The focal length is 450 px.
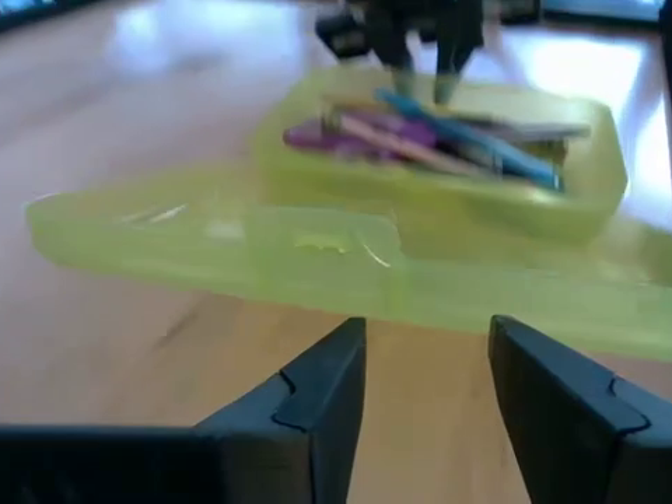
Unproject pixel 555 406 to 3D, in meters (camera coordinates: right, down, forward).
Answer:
(0.035, 0.024, 0.068)

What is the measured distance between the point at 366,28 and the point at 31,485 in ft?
1.297

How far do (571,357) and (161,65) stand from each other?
476 millimetres

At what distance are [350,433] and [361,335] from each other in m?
0.019

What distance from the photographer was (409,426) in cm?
17.8

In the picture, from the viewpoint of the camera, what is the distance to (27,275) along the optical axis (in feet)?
0.821

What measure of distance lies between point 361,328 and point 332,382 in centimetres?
2.6

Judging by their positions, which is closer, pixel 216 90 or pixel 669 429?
pixel 669 429

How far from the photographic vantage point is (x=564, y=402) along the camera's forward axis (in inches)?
2.57

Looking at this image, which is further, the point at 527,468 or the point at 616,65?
the point at 616,65

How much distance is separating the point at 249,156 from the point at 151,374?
171 millimetres

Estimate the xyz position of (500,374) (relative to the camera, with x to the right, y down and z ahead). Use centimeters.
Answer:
(3.5, 2.6, 9.3)

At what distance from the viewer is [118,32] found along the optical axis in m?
0.529

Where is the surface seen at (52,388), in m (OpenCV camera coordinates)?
(-0.120, 0.058, 0.200)

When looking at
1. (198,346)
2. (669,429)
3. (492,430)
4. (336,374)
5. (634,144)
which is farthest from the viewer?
(634,144)

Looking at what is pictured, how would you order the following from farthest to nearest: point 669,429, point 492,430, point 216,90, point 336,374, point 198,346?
point 216,90 → point 198,346 → point 492,430 → point 336,374 → point 669,429

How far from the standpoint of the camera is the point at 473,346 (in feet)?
0.668

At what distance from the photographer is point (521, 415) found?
0.269ft

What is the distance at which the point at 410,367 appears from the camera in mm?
197

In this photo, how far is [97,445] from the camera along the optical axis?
37 millimetres

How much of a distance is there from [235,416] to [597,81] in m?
0.471

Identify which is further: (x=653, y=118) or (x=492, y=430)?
(x=653, y=118)

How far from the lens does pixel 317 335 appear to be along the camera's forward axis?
213 mm
